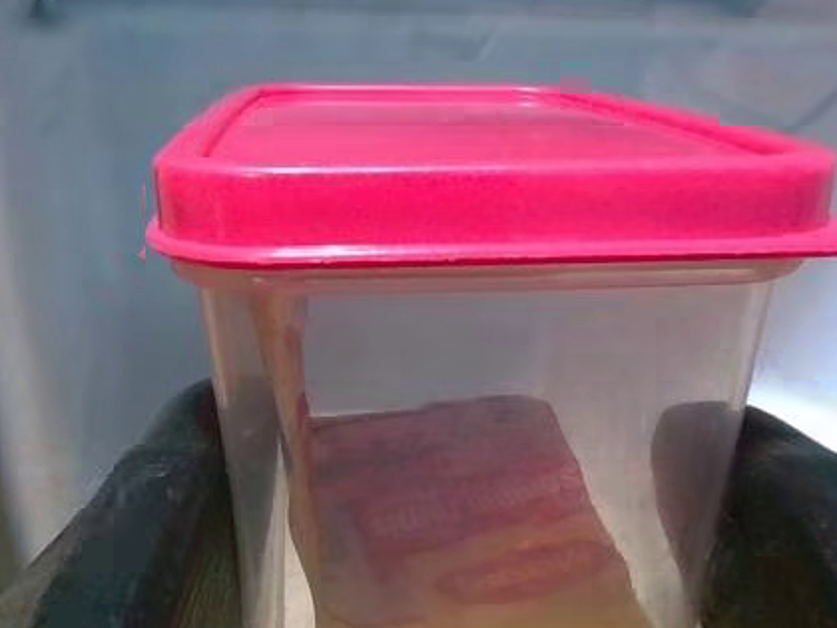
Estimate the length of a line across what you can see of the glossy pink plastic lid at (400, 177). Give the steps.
Real size ≈ 5.9 cm
Opposite edges: (152, 177), (834, 177)
Apparent size = 834 - 152 = 682 px
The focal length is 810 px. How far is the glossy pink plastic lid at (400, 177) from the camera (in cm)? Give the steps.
Depth = focal length × real size / apparent size = 810 × 5.9 / 682 = 7.0 cm
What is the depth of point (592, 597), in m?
0.092
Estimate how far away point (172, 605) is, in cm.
6.3
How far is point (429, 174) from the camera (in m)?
0.065
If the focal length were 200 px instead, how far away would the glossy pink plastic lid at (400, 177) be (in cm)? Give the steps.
Depth = focal length × real size / apparent size = 200 × 5.9 / 682 = 1.7 cm
